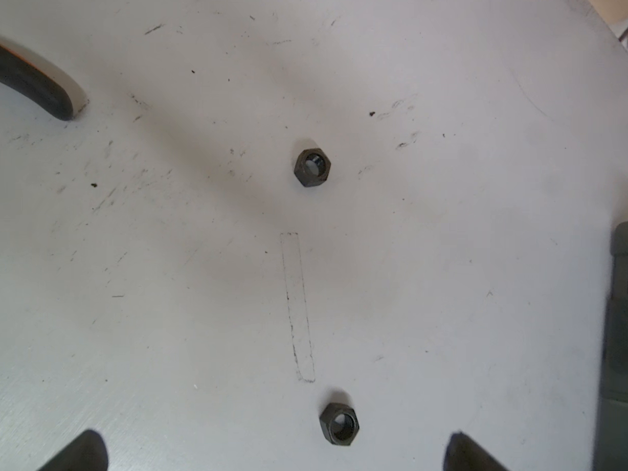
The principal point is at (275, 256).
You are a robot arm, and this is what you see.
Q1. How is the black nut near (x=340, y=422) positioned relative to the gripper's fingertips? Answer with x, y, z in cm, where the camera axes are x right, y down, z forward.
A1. (4.1, 4.5, 12.2)

